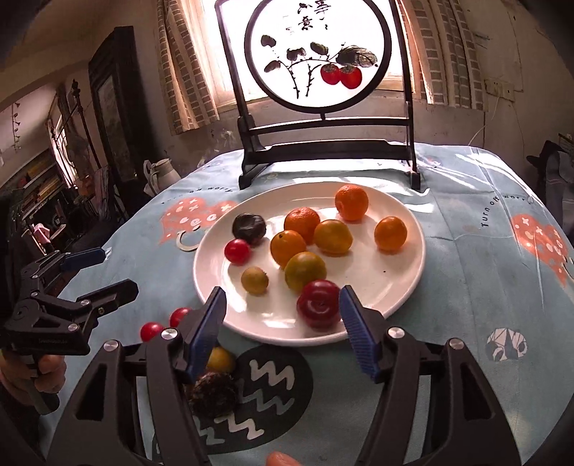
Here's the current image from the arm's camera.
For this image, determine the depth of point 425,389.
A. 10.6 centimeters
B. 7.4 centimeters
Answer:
A
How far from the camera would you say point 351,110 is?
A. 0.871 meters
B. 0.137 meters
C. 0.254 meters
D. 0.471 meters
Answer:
A
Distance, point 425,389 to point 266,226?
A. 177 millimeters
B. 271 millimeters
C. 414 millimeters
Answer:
B
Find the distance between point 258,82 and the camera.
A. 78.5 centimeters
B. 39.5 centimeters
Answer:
B
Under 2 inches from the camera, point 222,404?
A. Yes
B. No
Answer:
B
